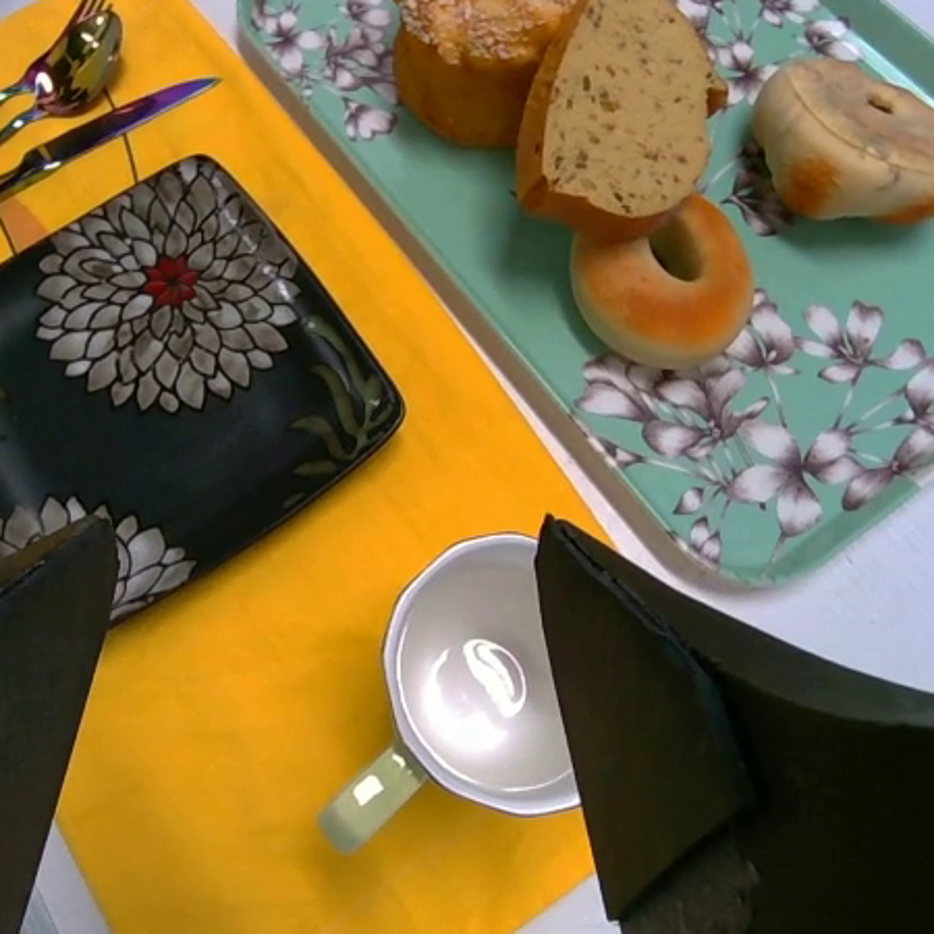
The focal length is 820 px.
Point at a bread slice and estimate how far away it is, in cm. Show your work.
Position in the image: (623, 94)
Edges: (572, 226), (674, 6)
Apparent size = sqrt((674 - 572)**2 + (226 - 6)**2) = 242 px
Physical size ~ 11.3 cm
Distance = focal length * physical size / apparent size = 820 * 11.3 / 242 = 38.3 cm
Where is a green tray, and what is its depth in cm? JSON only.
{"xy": [872, 368], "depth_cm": 39.4}
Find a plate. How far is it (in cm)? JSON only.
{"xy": [154, 372], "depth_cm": 40.0}
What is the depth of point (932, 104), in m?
0.446
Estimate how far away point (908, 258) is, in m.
0.414
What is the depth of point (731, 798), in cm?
7.6
